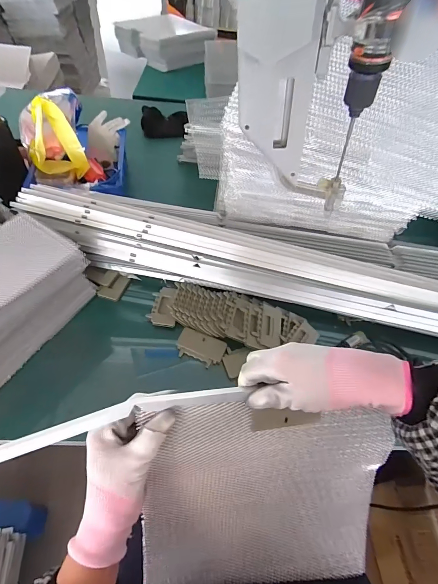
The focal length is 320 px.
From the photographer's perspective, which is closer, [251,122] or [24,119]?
[251,122]

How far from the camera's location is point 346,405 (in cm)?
28.9

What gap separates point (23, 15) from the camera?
1715 mm

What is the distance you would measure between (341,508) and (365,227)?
1.506 feet

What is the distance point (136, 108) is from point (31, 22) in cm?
129.6

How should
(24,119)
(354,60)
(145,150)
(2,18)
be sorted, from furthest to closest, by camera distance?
(2,18) > (145,150) > (24,119) > (354,60)

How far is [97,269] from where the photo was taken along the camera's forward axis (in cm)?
62.8

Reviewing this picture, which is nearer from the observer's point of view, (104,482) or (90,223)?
(104,482)

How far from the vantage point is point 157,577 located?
438 millimetres

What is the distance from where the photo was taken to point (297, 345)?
0.322 meters

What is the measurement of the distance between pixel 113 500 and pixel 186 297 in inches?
13.98

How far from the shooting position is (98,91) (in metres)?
2.189

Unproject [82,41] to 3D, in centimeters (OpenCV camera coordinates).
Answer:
(-88.5, -162.8, 206.2)

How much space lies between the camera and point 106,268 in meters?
0.629

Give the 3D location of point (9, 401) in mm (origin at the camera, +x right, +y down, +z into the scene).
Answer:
(-345, 180, 521)

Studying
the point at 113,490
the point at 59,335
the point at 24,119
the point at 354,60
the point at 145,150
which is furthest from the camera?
the point at 145,150

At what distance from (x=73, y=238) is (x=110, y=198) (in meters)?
0.112

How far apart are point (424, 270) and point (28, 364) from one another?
0.718 m

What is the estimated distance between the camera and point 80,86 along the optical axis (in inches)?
83.08

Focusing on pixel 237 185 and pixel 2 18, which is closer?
pixel 237 185

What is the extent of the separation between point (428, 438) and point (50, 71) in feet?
6.791

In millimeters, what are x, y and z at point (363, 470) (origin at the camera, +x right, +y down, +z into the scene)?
(203, 251, 445)

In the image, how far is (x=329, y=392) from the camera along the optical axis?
0.295 m
